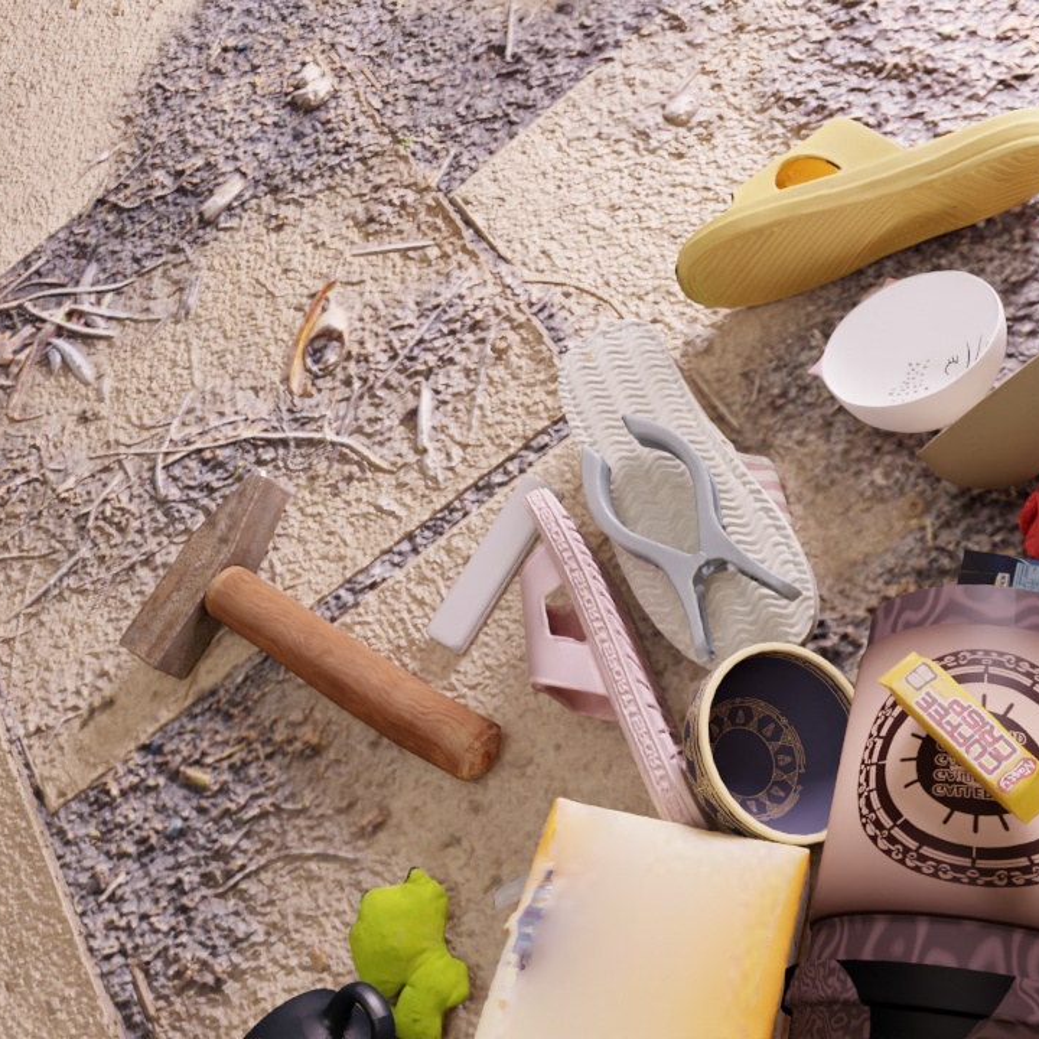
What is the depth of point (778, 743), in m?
0.721
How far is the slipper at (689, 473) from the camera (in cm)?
84.7
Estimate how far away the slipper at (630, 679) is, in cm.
79.8
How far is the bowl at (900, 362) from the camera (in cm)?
81.7
